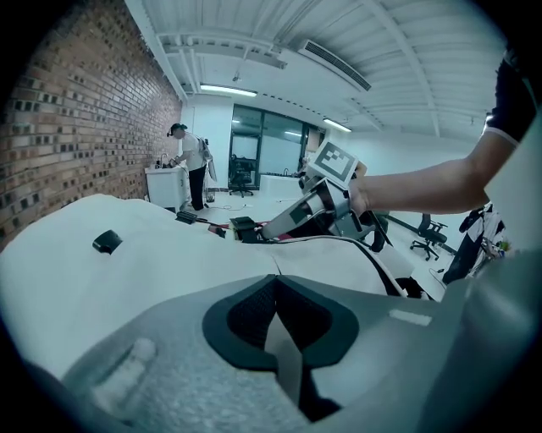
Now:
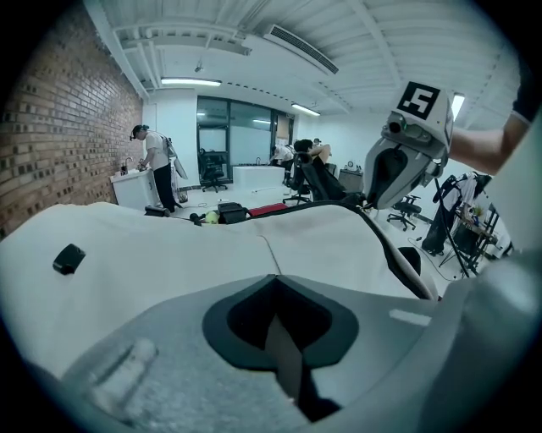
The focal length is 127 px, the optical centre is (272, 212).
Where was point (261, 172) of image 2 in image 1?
[287, 183]
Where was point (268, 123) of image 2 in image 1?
[299, 135]
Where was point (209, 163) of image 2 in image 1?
[239, 169]
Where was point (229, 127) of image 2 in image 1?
[261, 136]
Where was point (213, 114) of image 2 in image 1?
[247, 123]
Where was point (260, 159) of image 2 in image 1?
[288, 170]
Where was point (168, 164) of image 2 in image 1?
[203, 166]
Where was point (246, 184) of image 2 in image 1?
[271, 193]
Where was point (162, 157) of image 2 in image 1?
[197, 159]
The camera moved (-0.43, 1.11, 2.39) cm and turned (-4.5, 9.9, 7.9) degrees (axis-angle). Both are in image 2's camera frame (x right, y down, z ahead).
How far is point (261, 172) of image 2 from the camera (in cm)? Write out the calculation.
In image 1: (287, 183)
Lens distortion: small
Without the rotation = (287, 183) rotated by (4.5, -9.9, -7.9) degrees = (260, 172)
Disparity in x = 260 − 261 = -1 px, too small to triangulate
Depth ≈ 334.6 cm
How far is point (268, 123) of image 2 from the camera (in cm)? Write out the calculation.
In image 1: (299, 135)
Lens distortion: too large to triangulate
Depth ≈ 374.9 cm
